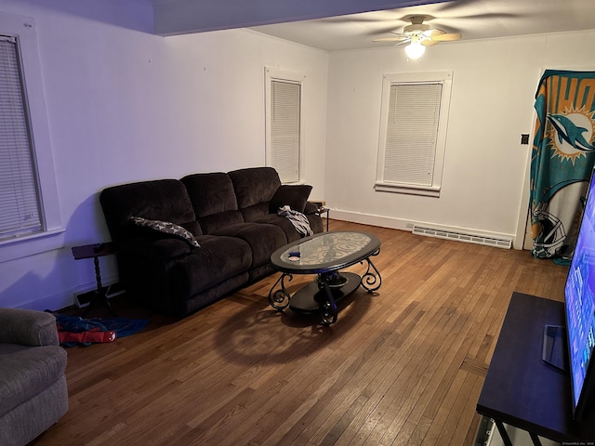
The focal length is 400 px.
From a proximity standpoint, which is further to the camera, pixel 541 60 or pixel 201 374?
pixel 541 60

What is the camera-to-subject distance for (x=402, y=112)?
560cm

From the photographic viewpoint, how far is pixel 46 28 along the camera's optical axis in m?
2.90

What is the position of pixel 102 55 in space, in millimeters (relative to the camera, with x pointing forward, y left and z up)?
(3281, 1593, 1372)

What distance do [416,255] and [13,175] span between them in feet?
13.2

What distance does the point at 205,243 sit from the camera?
3373 mm

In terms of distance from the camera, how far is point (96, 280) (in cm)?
342

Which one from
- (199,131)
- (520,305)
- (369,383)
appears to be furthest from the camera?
(199,131)

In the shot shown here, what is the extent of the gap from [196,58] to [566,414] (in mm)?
4090

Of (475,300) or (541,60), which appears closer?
(475,300)

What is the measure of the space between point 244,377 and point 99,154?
222 centimetres

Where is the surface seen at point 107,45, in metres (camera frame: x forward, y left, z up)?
(3.31, 1.57, 1.46)

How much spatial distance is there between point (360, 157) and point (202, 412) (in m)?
4.65

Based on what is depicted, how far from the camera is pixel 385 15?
383cm

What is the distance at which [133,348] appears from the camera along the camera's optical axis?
2723mm

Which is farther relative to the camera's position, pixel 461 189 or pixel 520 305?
pixel 461 189

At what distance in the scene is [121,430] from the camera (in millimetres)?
2010

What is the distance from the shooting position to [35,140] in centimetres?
292

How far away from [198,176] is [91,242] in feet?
3.91

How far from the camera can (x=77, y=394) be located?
7.46 feet

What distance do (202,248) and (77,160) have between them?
122cm

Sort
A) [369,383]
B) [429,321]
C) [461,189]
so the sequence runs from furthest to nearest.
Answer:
[461,189] → [429,321] → [369,383]

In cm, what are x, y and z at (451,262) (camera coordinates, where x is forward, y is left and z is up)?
(455, -175, -45)
